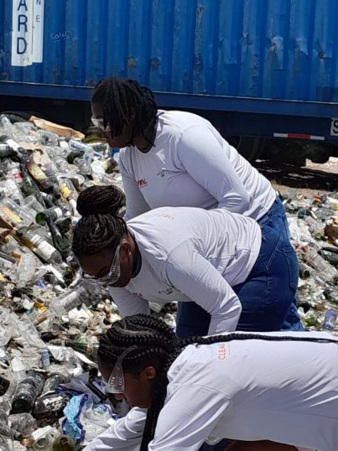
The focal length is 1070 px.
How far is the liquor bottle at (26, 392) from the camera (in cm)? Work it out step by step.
Endpoints: (36, 371), (14, 414)
Physical span ≈ 23.2 cm
Span in the image = √((36 - 14)² + (414 - 371)²) = 48 px
Depth = focal length · physical span / span in the image = 1070 · 23.2 / 48 = 517.2 cm
